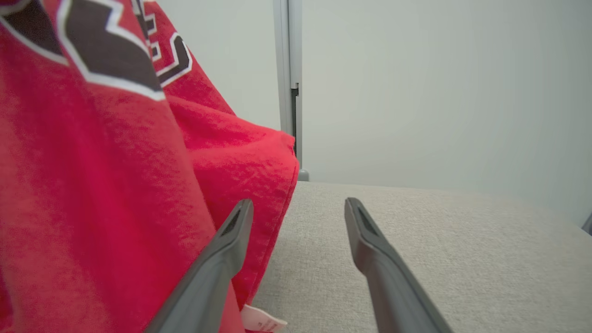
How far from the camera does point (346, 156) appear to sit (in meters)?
0.728

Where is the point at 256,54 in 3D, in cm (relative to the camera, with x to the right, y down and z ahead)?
(-11.0, -35.8, 63.2)

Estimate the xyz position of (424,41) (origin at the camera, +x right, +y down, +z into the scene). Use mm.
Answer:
(320, -354, 559)

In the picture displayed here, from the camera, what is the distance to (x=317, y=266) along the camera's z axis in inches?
9.25

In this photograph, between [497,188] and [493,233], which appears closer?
[493,233]

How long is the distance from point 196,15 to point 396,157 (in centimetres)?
69.8

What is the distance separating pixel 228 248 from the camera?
0.253ft

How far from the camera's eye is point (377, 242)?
0.078 metres

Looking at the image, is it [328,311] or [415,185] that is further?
[415,185]

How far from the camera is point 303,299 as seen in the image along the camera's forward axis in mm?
203

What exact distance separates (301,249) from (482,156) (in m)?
0.696

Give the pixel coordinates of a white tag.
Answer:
(261, 321)

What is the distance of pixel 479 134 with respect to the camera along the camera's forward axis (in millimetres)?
636

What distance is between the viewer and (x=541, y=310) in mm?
190

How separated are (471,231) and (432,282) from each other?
120mm

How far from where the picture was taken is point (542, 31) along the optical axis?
508 millimetres

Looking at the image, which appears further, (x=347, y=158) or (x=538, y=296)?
(x=347, y=158)

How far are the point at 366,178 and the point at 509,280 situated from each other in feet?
1.787
